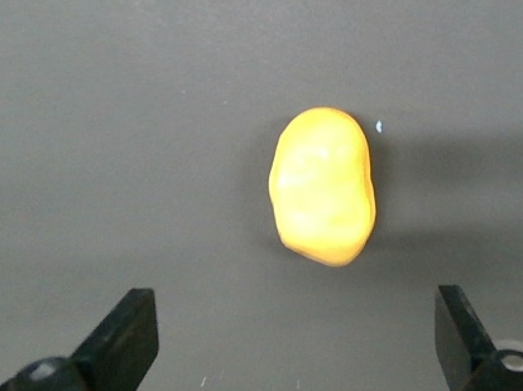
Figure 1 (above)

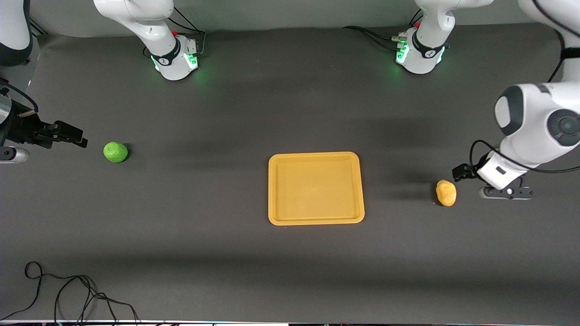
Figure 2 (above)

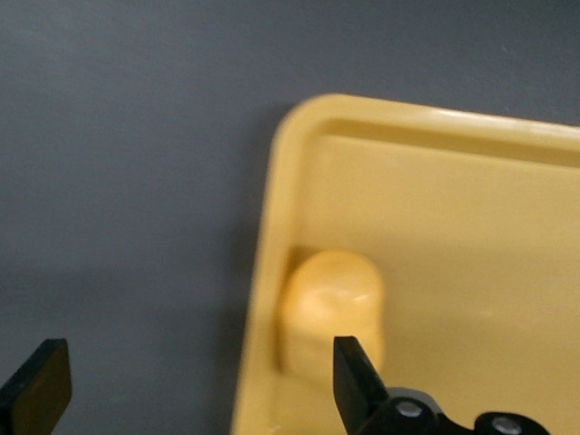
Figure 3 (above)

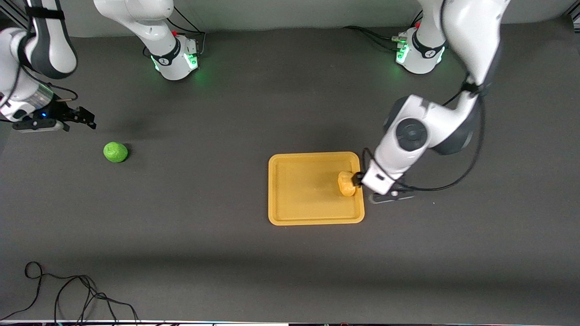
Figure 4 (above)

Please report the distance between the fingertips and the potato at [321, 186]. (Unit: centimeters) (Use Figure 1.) 11.3
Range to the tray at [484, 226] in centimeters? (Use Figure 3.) 30.6
